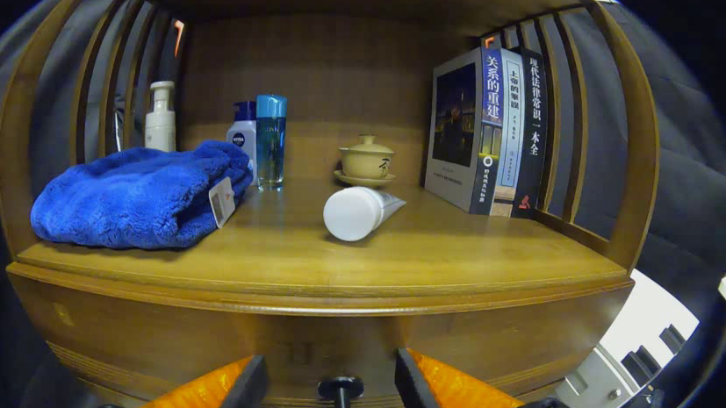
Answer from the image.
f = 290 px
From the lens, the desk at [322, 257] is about 16.9 centimetres away.
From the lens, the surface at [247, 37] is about 38.9 centimetres away.
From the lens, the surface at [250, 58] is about 40.4 centimetres away.
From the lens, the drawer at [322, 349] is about 12.3 centimetres away.
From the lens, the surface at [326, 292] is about 13.2 centimetres away.
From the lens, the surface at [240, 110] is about 36.0 centimetres away.
